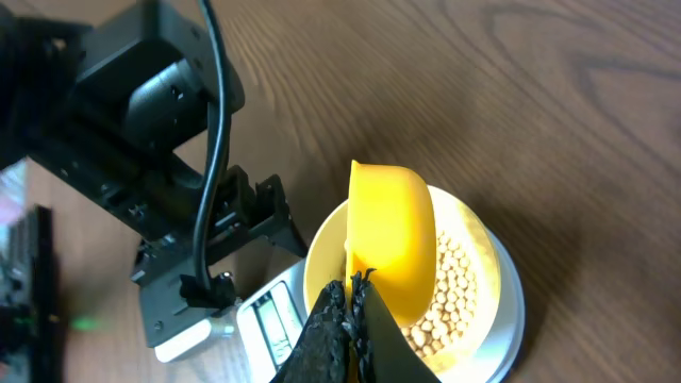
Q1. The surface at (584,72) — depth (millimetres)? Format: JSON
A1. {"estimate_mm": 298}

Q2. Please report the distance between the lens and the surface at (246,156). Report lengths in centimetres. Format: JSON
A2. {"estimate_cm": 42}

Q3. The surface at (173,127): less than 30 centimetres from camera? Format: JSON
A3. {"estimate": true}

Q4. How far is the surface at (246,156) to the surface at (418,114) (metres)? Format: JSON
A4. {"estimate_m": 0.21}

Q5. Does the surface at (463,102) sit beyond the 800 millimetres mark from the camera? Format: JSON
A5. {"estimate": false}

